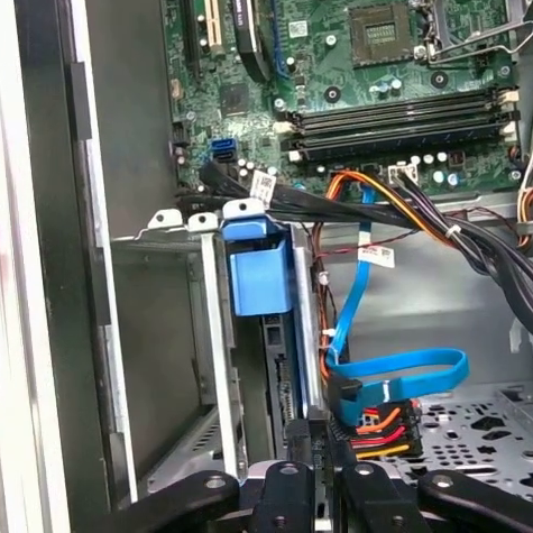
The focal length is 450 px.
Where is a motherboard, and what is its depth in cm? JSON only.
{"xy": [299, 89], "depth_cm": 32.2}
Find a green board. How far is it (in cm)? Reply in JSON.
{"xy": [309, 19], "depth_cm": 32.1}
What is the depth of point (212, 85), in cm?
33.0
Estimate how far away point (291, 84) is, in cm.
32.3
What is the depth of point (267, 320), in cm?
19.0
